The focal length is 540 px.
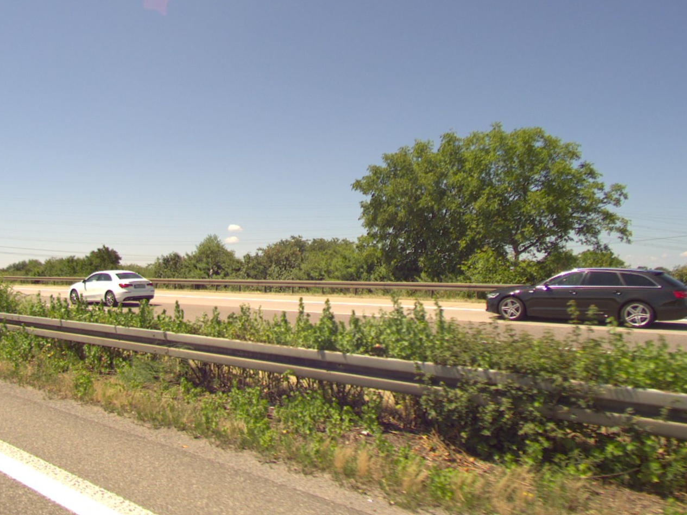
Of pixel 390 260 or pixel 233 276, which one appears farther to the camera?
pixel 233 276

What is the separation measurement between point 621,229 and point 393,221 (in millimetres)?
9992

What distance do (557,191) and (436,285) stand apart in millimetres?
6294

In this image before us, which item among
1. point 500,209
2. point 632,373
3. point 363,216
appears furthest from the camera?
point 363,216

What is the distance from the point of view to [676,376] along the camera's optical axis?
148 inches

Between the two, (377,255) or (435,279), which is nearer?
(435,279)

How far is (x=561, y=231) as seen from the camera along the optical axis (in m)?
25.3

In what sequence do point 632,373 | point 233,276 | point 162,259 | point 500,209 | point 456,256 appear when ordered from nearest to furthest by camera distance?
point 632,373, point 500,209, point 456,256, point 233,276, point 162,259

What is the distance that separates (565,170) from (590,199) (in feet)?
7.71

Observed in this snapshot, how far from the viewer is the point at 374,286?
25924 millimetres

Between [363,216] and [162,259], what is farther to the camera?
[162,259]

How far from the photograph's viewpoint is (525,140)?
24387 millimetres

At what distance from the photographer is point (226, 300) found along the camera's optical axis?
25883 millimetres

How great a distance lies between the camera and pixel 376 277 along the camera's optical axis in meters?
29.1

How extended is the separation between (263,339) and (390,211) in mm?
17070

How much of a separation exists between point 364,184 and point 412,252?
13.8 feet

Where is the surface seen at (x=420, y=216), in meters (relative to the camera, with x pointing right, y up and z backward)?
(3.70, 1.93, -27.30)

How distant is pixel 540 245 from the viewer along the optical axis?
25516mm

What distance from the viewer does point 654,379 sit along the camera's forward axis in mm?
3764

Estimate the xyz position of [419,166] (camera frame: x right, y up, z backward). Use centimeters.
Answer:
(381, 454, -2857)

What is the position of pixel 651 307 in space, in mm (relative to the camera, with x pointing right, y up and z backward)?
(7219, -1154, -13878)

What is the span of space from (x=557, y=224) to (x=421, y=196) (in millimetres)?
6270

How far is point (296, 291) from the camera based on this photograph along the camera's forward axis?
105ft
